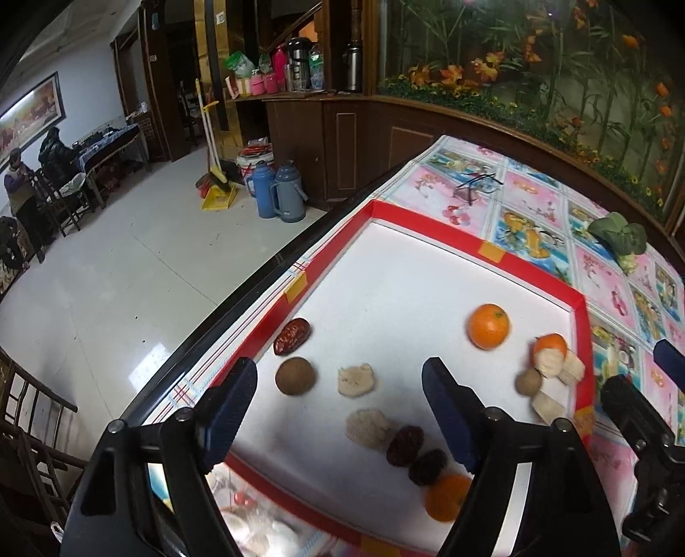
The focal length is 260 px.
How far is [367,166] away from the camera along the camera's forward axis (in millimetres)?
1415

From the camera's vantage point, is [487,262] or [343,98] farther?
[343,98]

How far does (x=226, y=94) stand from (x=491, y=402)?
2066 millimetres

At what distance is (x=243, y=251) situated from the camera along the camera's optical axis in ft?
4.670

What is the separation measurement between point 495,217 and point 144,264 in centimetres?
186.2

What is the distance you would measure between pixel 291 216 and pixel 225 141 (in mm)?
1000

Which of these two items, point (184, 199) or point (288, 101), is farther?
point (184, 199)

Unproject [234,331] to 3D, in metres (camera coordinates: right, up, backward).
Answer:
(-0.082, -0.032, -0.194)

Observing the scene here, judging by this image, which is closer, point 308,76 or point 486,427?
point 486,427

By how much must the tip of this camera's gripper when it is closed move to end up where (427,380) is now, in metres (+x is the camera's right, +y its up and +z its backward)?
(0.038, -0.004, 0.026)

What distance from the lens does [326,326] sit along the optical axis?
20.0 centimetres

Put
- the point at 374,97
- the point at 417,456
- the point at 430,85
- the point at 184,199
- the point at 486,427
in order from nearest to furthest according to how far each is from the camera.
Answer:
1. the point at 486,427
2. the point at 417,456
3. the point at 430,85
4. the point at 374,97
5. the point at 184,199

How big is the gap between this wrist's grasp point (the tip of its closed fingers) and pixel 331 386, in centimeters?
5.0

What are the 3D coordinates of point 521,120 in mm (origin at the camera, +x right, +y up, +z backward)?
(841, 786, -813)

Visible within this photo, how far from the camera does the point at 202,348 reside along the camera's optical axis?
0.191 m

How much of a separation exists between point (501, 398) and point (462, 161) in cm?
44.1

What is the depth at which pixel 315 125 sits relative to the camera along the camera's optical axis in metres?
1.207

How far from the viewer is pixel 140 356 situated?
3.254 ft

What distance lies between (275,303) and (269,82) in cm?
170.0

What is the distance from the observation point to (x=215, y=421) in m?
0.069

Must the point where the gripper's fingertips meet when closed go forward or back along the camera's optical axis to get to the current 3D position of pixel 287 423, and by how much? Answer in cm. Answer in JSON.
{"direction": "forward", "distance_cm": 2.2}

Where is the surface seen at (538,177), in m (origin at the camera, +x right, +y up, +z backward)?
(0.414, 0.235, -0.396)

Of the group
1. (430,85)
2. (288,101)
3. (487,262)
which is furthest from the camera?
(288,101)

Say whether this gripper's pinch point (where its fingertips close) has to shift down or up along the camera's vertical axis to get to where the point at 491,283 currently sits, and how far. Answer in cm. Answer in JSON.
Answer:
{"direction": "up", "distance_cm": 4.1}

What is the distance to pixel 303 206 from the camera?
1.549 m

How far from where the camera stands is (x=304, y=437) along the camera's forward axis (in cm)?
14.7

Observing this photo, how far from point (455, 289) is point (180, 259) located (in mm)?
1617
